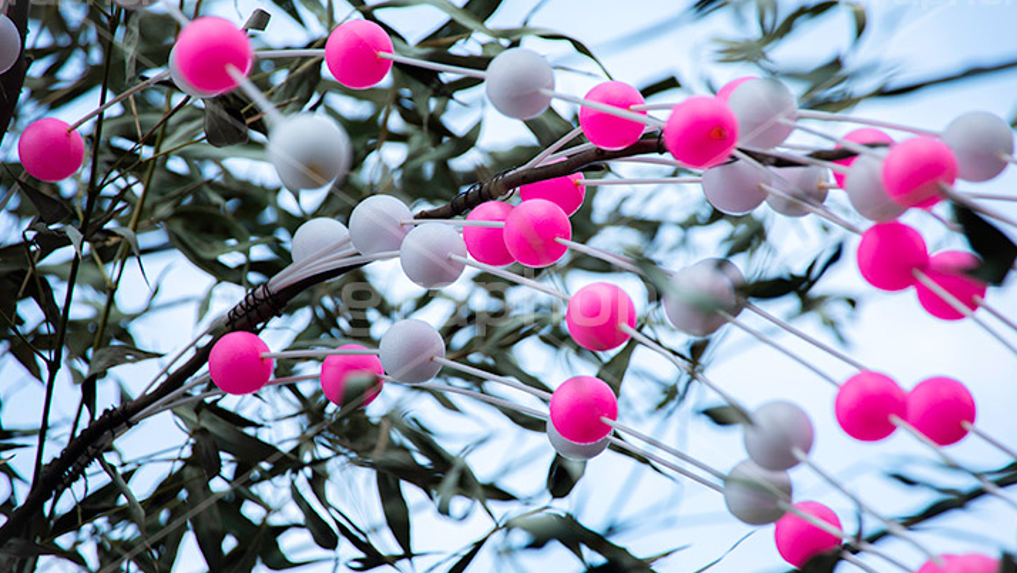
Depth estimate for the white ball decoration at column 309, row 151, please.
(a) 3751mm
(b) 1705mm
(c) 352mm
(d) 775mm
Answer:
d
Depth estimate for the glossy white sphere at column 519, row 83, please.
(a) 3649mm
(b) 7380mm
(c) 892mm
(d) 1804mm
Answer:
c
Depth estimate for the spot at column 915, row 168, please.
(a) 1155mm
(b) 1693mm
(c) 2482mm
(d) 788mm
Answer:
d
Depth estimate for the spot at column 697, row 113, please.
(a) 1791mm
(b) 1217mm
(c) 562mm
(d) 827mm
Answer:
d
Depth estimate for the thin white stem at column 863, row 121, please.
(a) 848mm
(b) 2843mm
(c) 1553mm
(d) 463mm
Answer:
a
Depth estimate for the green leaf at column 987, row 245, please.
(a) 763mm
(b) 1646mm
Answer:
a
